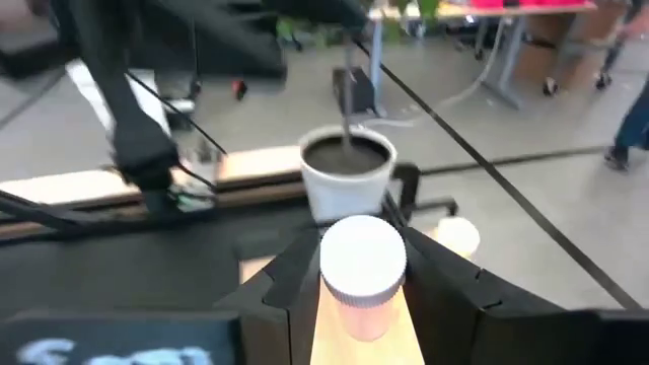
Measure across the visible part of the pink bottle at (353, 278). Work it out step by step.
Actual size ≈ 2.2 cm
Opposite edges: (323, 278), (402, 278)
Apparent size = 402 − 323 = 79 px
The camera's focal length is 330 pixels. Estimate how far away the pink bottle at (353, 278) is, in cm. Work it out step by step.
Distance = focal length × actual size ÷ apparent size = 330 × 2.2 ÷ 79 = 9.2 cm
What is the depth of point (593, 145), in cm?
224.4
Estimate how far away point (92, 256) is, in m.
0.486
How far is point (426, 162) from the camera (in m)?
2.121
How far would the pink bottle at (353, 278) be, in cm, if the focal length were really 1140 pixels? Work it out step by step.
Distance = focal length × actual size ÷ apparent size = 1140 × 2.2 ÷ 79 = 31.7 cm
